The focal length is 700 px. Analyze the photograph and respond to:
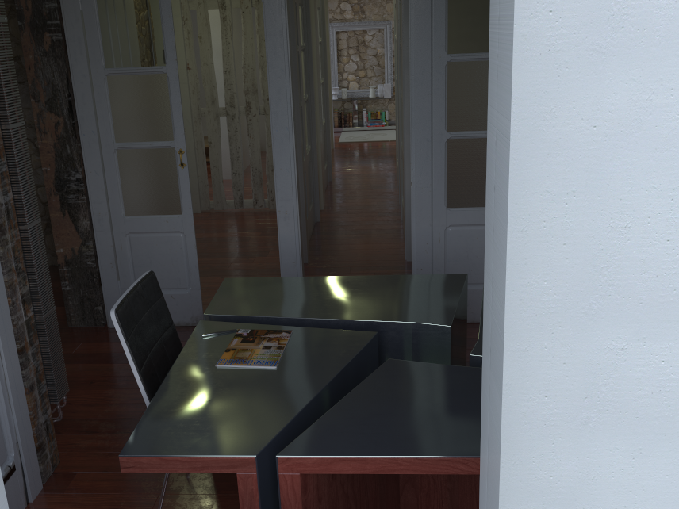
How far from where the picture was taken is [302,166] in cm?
531

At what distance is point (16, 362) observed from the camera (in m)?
2.75

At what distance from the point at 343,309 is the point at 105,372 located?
1.70 metres

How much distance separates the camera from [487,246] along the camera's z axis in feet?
3.85

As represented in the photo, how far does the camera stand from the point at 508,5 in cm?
93

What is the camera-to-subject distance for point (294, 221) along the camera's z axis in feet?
13.8

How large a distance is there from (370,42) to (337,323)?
32.4ft

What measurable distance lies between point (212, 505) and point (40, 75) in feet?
8.78

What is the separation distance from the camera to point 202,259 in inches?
226

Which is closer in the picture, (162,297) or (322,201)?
(162,297)

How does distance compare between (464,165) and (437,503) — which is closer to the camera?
(437,503)

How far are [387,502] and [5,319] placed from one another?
1.59 m

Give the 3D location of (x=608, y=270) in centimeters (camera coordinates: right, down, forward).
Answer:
(46, 3, 121)

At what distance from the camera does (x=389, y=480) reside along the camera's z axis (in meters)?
2.53

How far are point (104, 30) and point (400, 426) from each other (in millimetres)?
2966

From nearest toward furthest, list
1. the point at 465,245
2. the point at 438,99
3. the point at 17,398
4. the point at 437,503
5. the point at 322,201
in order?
1. the point at 437,503
2. the point at 17,398
3. the point at 438,99
4. the point at 465,245
5. the point at 322,201

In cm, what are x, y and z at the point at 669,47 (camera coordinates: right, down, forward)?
(51, -32, 109)

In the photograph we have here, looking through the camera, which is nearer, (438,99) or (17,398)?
(17,398)

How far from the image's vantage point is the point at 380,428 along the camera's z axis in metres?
2.09

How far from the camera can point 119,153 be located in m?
4.15

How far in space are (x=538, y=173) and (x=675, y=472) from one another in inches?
25.0

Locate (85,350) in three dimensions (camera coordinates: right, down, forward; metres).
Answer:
(-1.52, 0.58, 4.20)

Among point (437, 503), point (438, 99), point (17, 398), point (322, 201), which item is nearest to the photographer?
point (437, 503)
